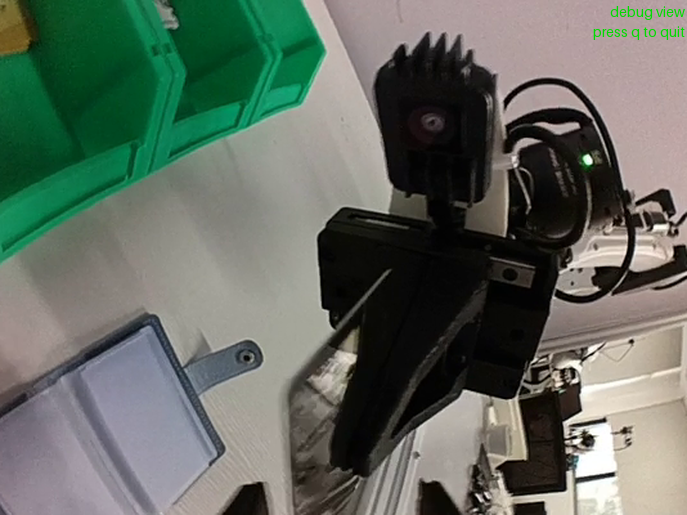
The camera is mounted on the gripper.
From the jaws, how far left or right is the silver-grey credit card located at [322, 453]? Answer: left: 0.2 inches
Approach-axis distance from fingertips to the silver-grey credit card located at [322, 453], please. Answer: 1.4 inches
